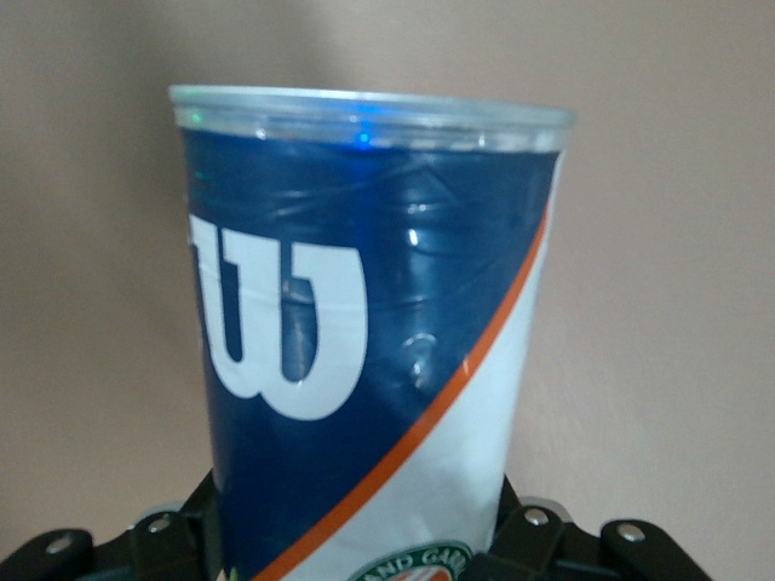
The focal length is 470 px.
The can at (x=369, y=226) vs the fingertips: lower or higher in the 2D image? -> In the 2D image, the can at (x=369, y=226) appears higher than the fingertips.
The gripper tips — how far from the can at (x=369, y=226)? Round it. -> Around 10 cm, I'd say.
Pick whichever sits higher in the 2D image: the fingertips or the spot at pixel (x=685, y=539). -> The fingertips are higher in the 2D image.
